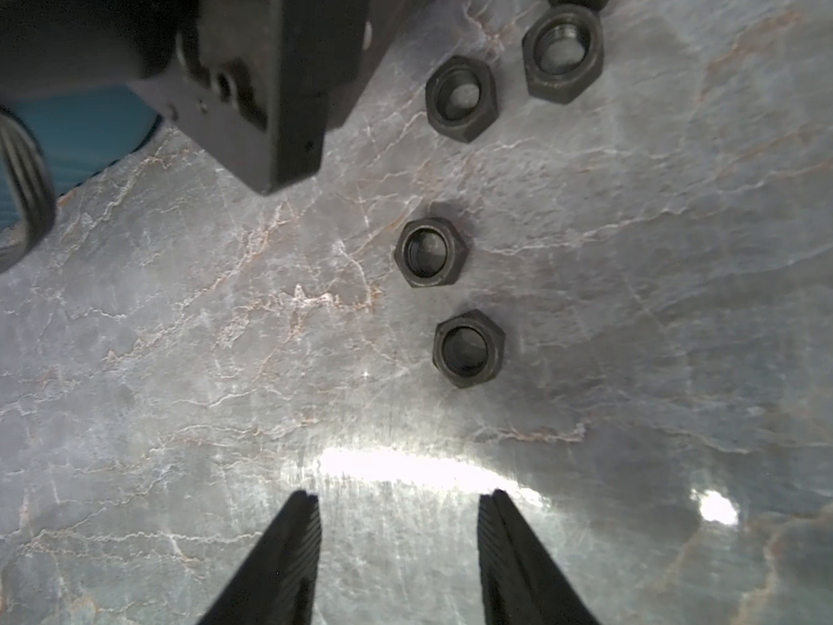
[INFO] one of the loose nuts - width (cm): 2
